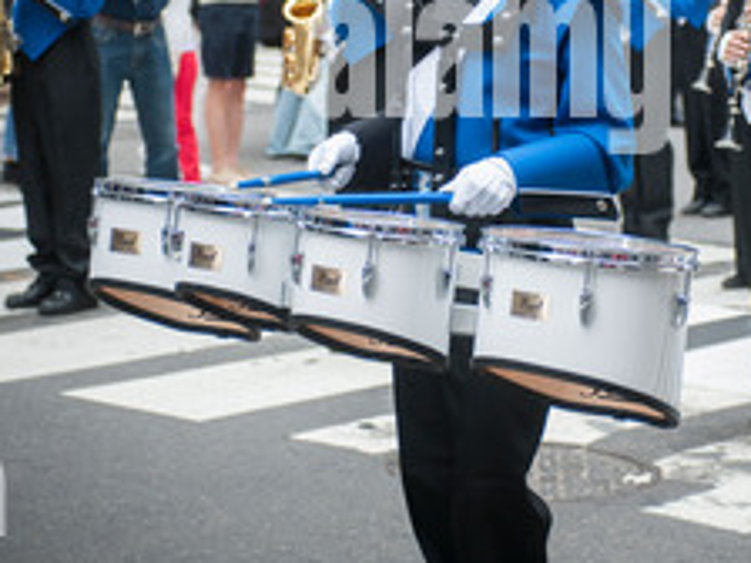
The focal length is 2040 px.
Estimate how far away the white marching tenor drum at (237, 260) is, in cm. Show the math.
Endpoints: (236, 191), (236, 321)
True size ≈ 28.9 cm
Size in pixels = 321 - 191 = 130 px
Distance = focal length · true size / size in pixels = 2040 · 28.9 / 130 = 453.5 cm
